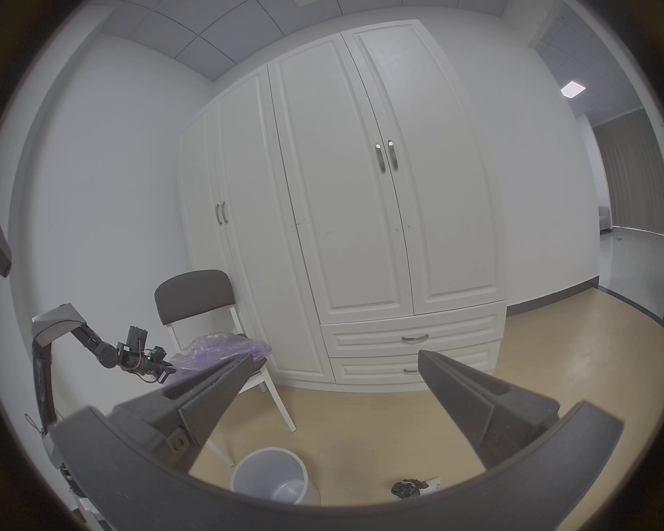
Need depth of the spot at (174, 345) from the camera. The camera is 639 millimeters from the spot at (174, 345).
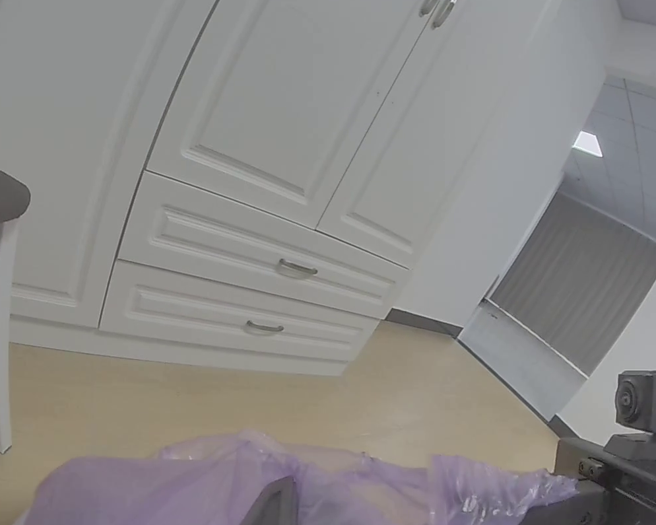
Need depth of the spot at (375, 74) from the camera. The camera is 696 millimeters from the spot at (375, 74).
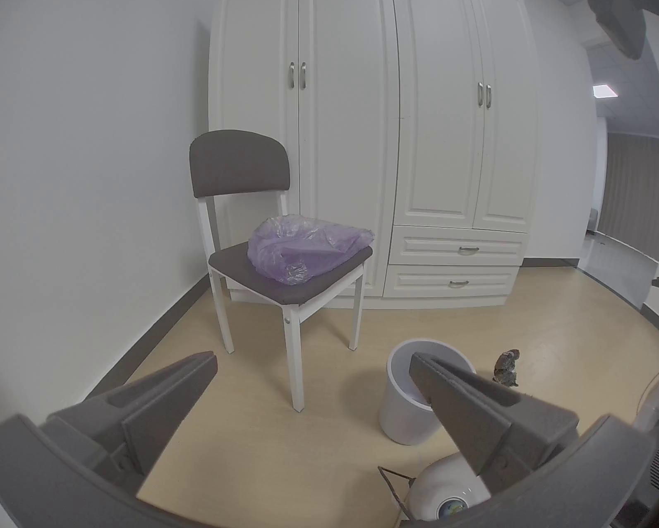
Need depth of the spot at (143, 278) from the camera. The camera is 689 millimeters from the spot at (143, 278).
